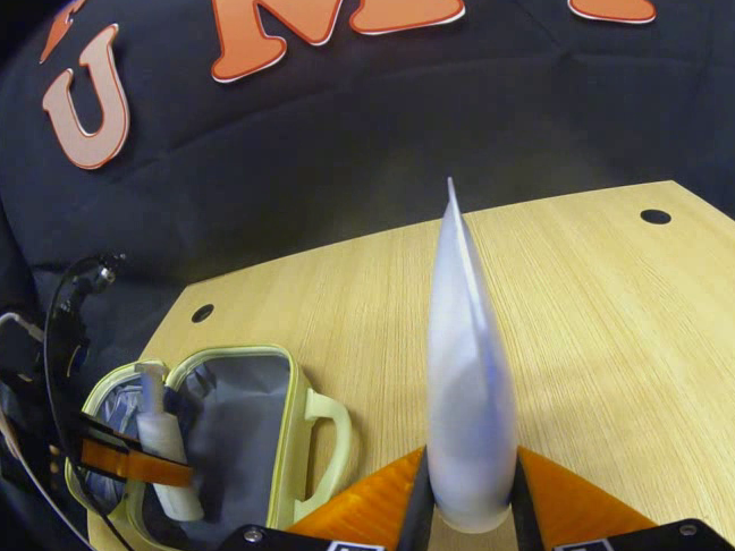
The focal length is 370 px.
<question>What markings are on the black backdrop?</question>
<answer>Large orange and pinkish letters</answer>
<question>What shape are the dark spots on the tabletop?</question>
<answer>Round, like ovals from this angle</answer>
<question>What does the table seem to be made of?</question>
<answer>It seems to be made of light wood or a wood-look laminate.</answer>
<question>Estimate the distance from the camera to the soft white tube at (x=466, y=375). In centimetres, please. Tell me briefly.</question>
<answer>9.7 centimeters or so.</answer>
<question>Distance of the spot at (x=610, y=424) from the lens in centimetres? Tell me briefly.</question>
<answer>25.6 centimeters, roughly.</answer>
